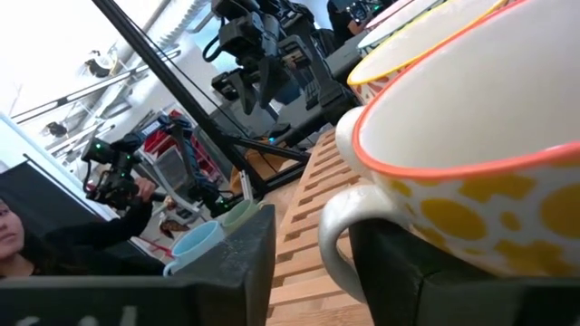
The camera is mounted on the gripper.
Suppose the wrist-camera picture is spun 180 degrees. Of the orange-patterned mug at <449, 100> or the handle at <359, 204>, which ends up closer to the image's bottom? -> the orange-patterned mug
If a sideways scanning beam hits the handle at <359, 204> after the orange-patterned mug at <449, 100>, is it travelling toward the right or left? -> left
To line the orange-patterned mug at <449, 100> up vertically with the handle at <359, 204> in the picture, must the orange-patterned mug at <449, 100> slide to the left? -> yes
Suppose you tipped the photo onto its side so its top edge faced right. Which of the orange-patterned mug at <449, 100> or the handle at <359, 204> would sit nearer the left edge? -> the handle
